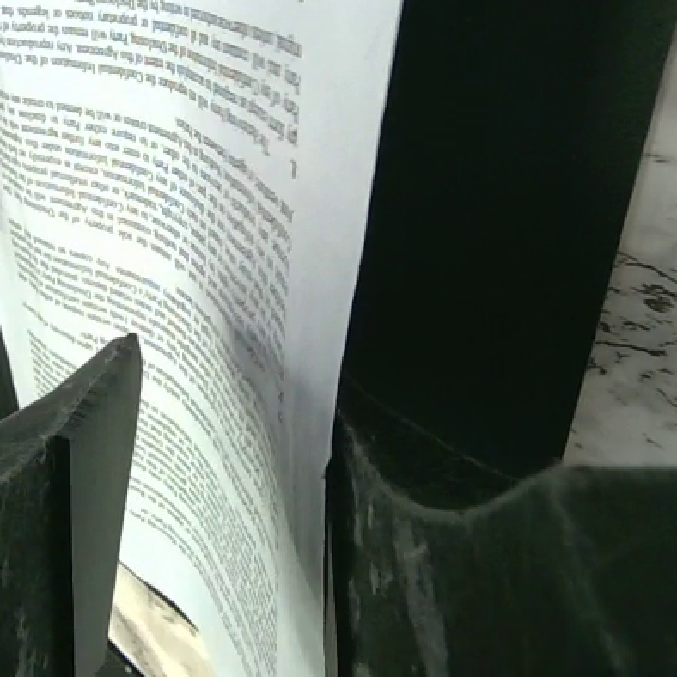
Q: does the sheet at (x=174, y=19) fall within 0.045 meters of gripper tips
(Y/N)
A: N
